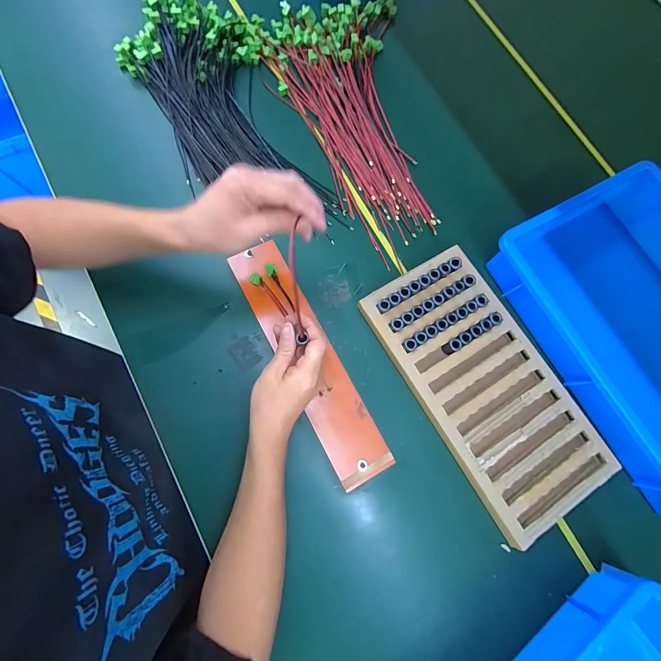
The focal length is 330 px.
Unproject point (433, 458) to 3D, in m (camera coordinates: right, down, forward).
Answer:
(0.130, 0.162, 0.421)

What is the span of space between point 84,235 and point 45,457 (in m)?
0.222

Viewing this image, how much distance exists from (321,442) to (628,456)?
385 millimetres

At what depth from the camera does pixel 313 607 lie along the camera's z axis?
37.4 centimetres

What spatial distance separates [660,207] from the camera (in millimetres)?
482

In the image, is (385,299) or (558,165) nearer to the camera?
(385,299)

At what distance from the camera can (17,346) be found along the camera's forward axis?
1.006 ft

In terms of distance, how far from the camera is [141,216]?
33.8 centimetres

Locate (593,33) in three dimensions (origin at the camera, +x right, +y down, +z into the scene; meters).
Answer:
(0.557, -0.629, 0.706)

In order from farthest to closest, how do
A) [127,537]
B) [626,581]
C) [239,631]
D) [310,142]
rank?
1. [310,142]
2. [626,581]
3. [239,631]
4. [127,537]

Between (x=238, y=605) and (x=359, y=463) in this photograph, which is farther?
(x=359, y=463)

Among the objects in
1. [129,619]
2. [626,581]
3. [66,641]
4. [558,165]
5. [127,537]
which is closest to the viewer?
[66,641]

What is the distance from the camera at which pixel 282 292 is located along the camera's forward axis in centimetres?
45.3

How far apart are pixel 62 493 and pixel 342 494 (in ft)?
0.918

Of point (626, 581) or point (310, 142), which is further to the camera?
point (310, 142)

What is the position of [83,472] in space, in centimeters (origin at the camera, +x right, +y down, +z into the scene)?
(-20.5, 11.8, 27.7)

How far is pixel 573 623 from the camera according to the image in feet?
1.170

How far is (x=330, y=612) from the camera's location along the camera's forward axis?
37.5 centimetres

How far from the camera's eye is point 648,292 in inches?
21.24

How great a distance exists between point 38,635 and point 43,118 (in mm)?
765

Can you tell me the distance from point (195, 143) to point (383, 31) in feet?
1.326

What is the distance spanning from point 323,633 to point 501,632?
0.675 feet

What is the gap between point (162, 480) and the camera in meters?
0.382
